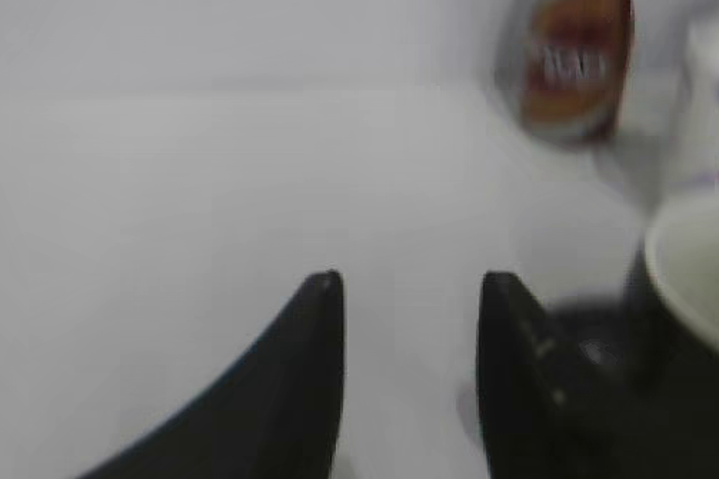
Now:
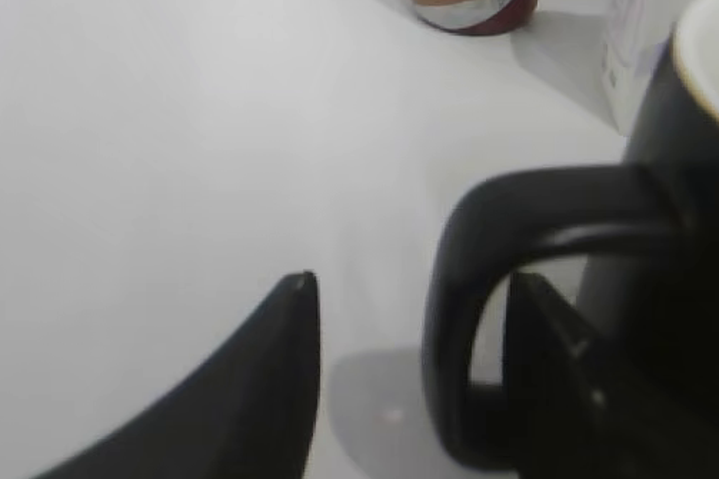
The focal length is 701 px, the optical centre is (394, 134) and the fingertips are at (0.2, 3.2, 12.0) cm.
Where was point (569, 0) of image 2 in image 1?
[643, 119]
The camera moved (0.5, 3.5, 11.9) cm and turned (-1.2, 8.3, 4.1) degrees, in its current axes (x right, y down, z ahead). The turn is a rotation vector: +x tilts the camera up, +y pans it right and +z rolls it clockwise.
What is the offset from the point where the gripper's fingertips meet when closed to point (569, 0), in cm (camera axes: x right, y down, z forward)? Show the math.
Same point in image 1: (643, 119)
Lens distortion: small
With the camera's turn undone = (643, 119) rotated by (1.2, -8.3, -4.1) degrees = (532, 92)
Parallax in y = 92 - 0 = 92 px
Pixels from centre = 92 - 134 = -42 px
Depth = (focal length * move down - pixels from centre * move ahead) / parallax = (701 * 3.5 - (-42) * 11.9) / 92 = (2453.5 - (-499.8)) / 92 = 2953.3 / 92 = 32.1 cm
Right of the camera = (x - centre x) * depth / focal length = (569 - 394) * 32.1 / 701 = 8.0 cm
Down from the camera = (y - centre y) * depth / focal length = (0 - 134) * 32.1 / 701 = -6.1 cm
Offset = (right, down, depth) - fingertips = (8.0, -6.1, 32.1) - (0.2, 3.2, 12.0) = (7.8, -9.3, 20.1) cm
Between the fingers? no
